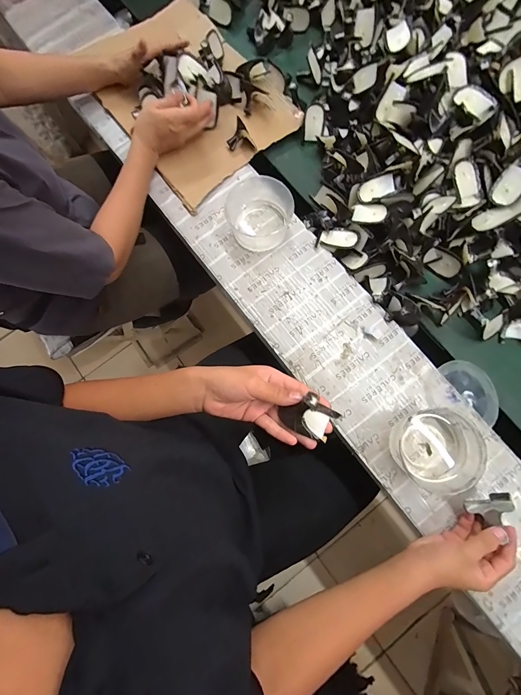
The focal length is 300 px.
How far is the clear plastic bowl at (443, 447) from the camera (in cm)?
45.4
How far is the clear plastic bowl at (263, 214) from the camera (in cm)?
54.3
